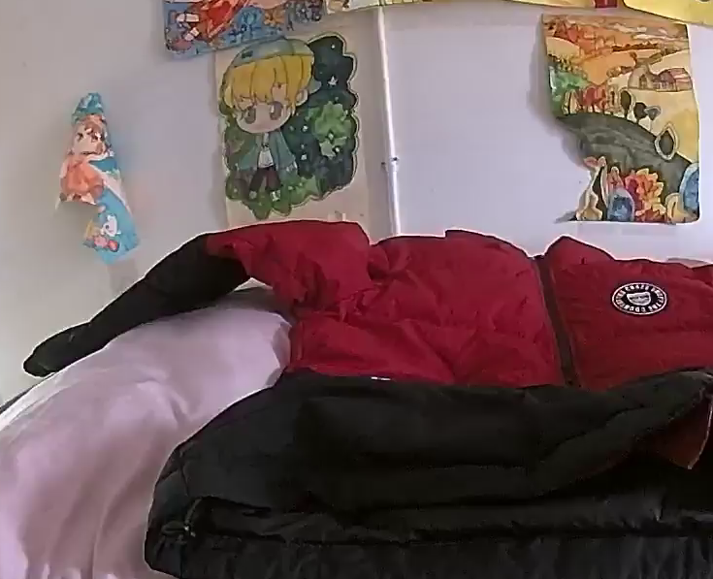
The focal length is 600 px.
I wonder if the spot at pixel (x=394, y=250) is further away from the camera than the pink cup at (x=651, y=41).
can't see any pink cup
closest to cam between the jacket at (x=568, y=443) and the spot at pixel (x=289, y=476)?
the jacket at (x=568, y=443)
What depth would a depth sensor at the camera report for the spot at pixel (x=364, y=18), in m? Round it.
0.92 metres
